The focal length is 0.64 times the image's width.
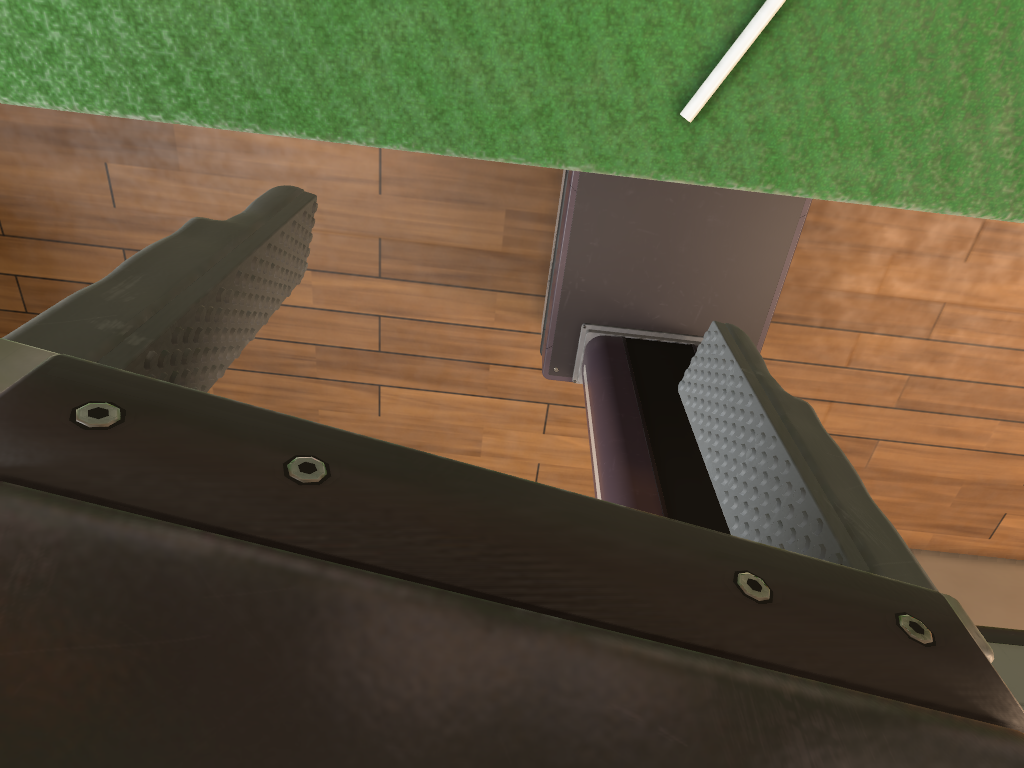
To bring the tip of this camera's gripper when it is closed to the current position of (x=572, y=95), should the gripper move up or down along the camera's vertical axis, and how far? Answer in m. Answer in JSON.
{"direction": "up", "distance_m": 0.220}

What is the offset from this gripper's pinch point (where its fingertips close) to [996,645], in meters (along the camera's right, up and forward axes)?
(0.249, -0.158, 0.156)

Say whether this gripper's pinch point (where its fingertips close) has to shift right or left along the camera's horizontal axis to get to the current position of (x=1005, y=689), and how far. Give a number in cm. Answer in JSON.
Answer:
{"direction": "right", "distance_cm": 5.5}

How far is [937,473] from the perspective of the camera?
5.370ft

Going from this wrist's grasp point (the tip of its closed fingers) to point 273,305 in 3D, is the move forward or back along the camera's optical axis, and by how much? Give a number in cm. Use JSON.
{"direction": "back", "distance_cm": 2.8}

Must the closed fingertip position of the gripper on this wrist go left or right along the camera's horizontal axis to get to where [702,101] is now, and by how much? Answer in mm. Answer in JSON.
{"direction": "right", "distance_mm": 158}

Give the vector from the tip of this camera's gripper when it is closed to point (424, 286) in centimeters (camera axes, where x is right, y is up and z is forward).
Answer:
(-18.8, 18.6, 124.7)

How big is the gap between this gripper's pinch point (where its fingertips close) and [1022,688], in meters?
0.328

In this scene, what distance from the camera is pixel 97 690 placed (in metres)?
0.043

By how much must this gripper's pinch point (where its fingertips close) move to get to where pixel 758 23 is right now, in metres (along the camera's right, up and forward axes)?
(0.193, 0.258, 0.335)

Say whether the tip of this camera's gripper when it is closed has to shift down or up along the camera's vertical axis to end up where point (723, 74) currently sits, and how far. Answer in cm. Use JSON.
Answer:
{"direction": "up", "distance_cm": 22.7}

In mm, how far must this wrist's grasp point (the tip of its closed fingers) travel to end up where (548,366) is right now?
1063

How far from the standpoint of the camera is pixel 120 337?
94 mm

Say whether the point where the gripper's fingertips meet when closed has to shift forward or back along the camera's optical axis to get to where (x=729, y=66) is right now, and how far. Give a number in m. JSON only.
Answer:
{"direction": "forward", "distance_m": 0.351}

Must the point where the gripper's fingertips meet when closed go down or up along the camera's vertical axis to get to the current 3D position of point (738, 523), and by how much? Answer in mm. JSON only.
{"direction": "down", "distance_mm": 53}

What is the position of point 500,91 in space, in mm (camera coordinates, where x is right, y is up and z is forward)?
(-10, 247, 561)

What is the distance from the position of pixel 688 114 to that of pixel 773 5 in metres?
0.096

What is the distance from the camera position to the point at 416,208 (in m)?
1.345
